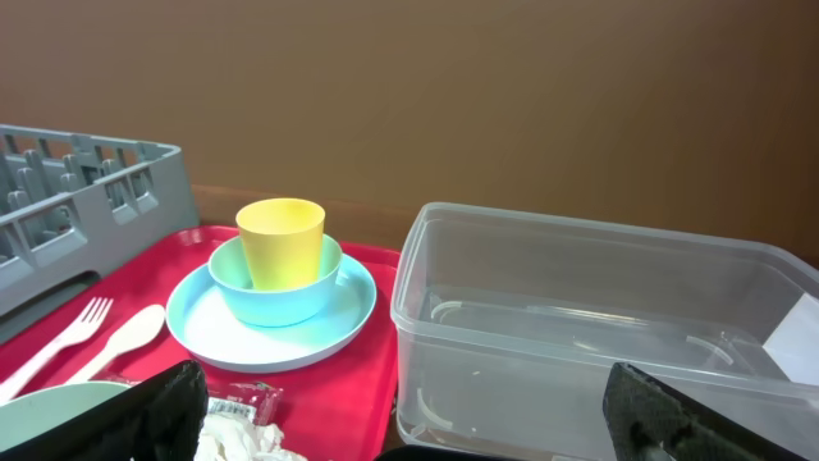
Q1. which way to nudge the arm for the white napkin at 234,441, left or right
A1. Left.

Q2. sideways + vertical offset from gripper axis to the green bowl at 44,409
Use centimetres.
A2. 20.9cm left, then 12.1cm down.

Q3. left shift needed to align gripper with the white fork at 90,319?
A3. Yep.

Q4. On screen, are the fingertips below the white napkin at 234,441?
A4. Nope.

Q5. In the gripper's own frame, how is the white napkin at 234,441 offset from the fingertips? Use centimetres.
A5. 9.6cm left, then 13.1cm down, then 8.8cm forward.

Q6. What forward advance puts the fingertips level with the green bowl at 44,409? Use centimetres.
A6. 10.0cm.

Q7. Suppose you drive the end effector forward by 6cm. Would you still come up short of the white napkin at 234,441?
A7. Yep.

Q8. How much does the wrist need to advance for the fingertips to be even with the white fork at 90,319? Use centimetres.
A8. 21.8cm.

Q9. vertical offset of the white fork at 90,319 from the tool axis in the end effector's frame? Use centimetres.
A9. 14.7cm down.

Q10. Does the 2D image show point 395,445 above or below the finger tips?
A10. Below.

